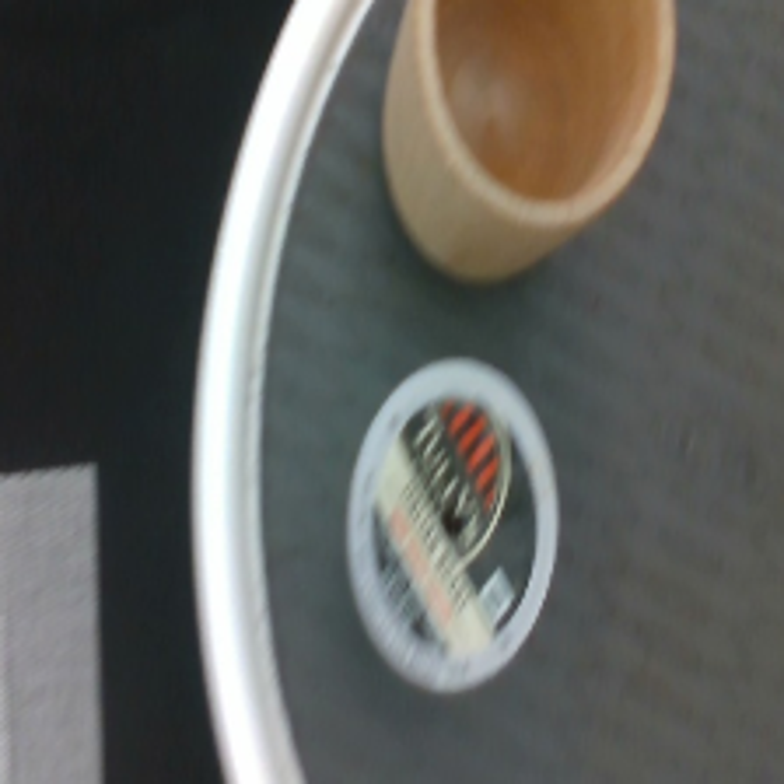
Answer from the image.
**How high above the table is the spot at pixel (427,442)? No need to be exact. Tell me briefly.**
It's 38 mm up.

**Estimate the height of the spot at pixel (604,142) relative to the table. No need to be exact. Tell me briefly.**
It's 39 mm up.

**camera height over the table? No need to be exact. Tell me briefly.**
The camera is at 249 mm.

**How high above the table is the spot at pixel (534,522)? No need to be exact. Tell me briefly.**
It's 39 mm up.

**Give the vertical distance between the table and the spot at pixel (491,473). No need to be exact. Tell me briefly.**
It's 38 mm up.

